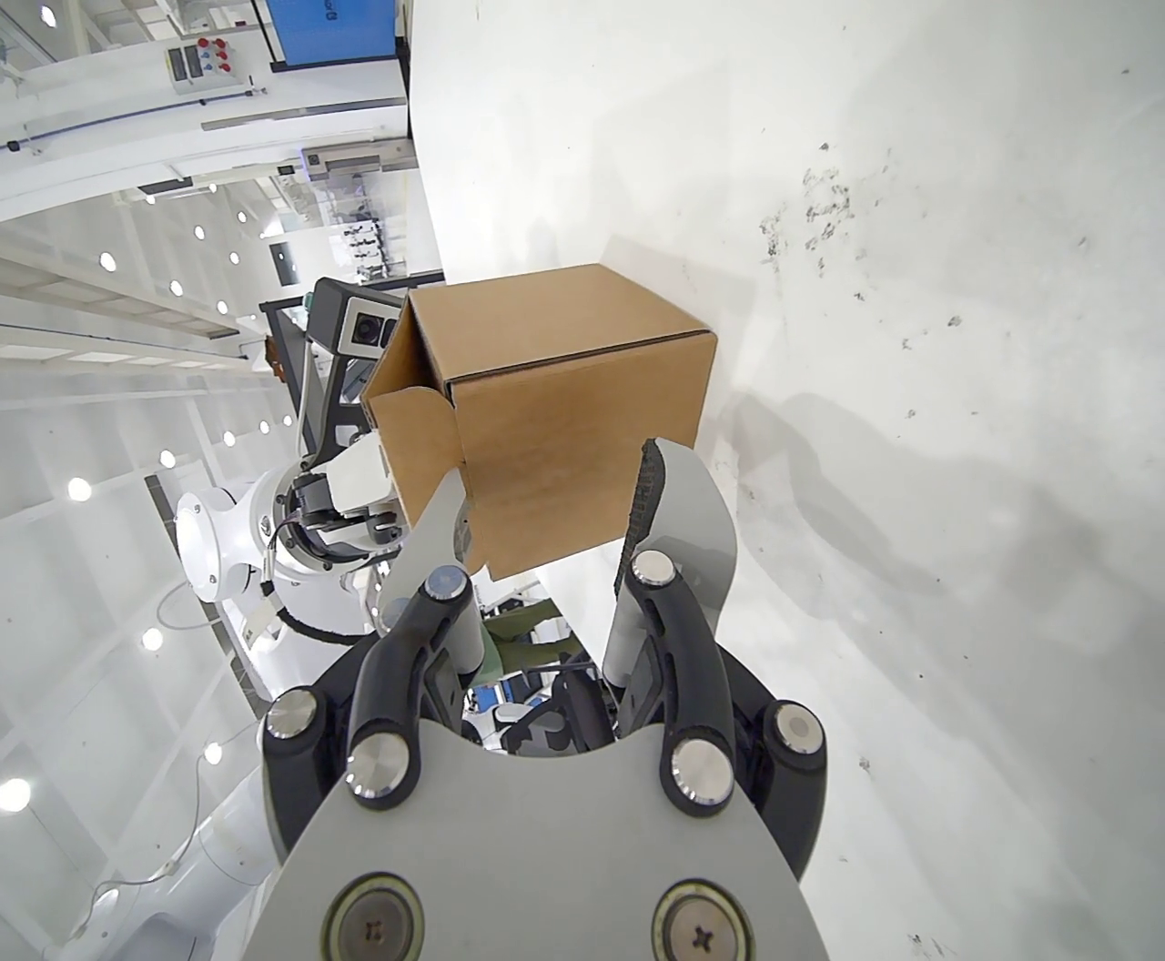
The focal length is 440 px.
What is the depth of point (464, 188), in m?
0.363
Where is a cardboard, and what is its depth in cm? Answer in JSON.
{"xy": [535, 385], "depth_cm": 11.1}
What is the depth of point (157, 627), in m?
3.587
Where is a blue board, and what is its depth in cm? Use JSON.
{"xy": [317, 31], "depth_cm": 254.2}
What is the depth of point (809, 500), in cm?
11.0
